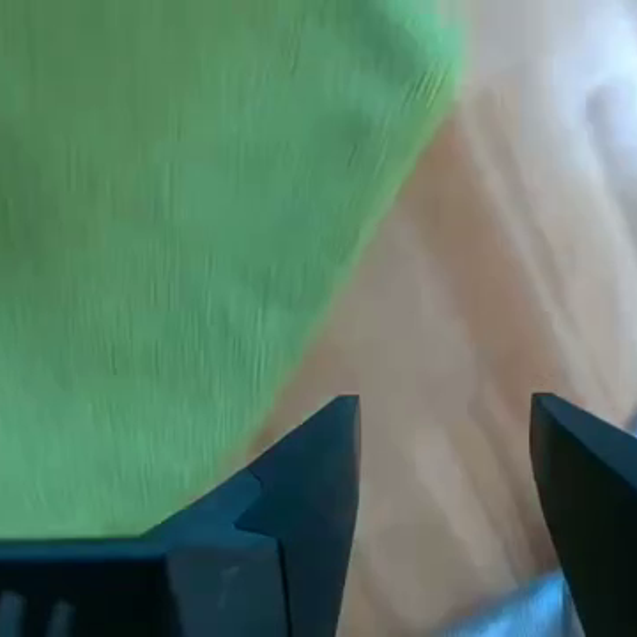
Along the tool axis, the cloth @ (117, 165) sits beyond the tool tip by seven centimetres.
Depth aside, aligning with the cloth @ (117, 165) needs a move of nine centimetres left and four centimetres up.
